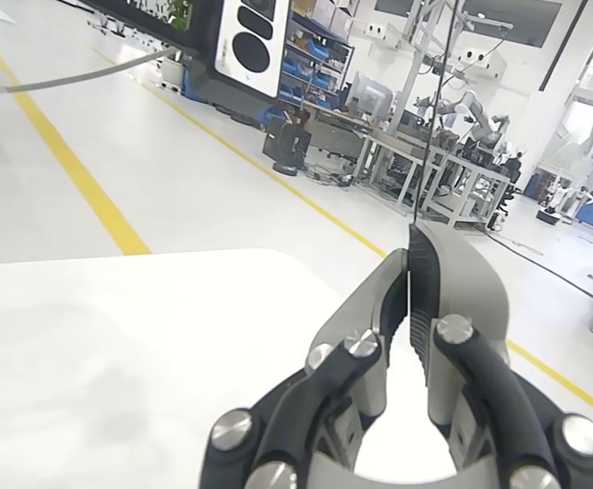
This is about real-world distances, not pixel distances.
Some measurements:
Report the point-to-point distance between the point at (134, 109) and the point at (562, 302). -> roughly 4.58 meters
Based on this photo, what's the distance between the point at (187, 145) and the point at (98, 281)? -> roughly 3.30 meters
How far back from the lens is the point at (81, 425)? -> roughly 0.30 meters
how far behind the point at (98, 281), depth-wise, is the point at (523, 267)? -> roughly 2.85 meters
Where along the depth axis is the point at (490, 245), counting from the camera? -> roughly 3.70 meters
